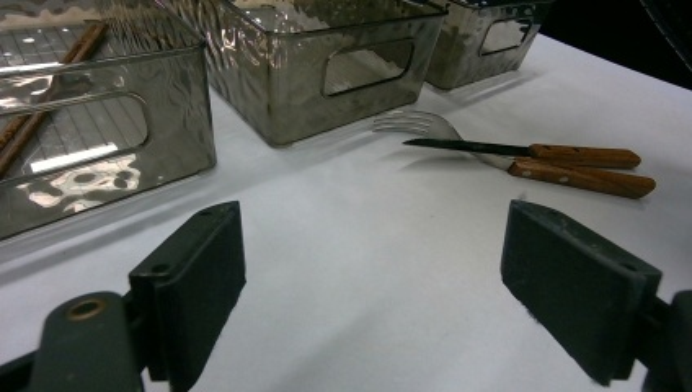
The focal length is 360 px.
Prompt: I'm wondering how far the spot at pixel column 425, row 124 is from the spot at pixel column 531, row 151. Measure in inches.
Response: about 3.2 in

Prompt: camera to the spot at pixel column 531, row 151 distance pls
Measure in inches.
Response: about 10.3 in

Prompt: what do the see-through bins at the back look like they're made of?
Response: tinted clear plastic

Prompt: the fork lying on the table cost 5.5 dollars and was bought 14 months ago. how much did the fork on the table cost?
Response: the fork on the table cost 5.5 dollars.

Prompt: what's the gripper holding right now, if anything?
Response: nothing, it's empty

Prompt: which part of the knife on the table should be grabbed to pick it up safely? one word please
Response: handle

